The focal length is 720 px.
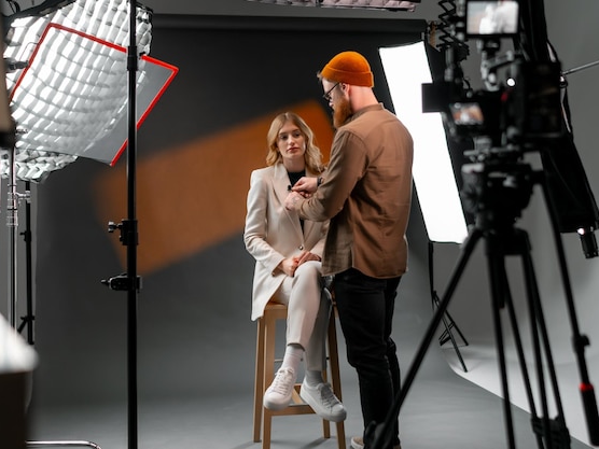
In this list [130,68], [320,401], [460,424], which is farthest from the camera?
[460,424]

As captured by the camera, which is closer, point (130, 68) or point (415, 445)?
point (130, 68)

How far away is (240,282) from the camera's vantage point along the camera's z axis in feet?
12.6

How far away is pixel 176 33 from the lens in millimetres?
3852

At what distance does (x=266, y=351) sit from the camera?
2664 millimetres

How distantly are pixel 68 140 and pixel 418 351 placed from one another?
1238 mm

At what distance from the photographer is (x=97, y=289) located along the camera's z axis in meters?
3.72

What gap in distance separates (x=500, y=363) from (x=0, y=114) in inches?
38.7

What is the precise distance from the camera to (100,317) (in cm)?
370

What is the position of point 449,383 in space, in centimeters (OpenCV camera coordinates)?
(77, 82, 372)

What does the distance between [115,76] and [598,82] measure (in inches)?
114

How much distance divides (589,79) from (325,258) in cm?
241

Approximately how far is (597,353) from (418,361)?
266cm

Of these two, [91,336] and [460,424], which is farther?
[91,336]

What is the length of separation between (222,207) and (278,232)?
104 centimetres

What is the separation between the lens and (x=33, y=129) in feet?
6.55

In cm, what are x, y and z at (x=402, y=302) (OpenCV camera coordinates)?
(57, 43, 397)

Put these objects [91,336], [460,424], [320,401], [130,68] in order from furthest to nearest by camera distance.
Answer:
[91,336]
[460,424]
[320,401]
[130,68]

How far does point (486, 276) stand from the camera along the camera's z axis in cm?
486

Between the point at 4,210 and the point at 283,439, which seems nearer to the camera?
the point at 283,439

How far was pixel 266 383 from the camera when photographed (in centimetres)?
264

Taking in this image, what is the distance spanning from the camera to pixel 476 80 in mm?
4858

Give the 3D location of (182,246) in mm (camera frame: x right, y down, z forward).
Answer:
(-621, 114, 3806)
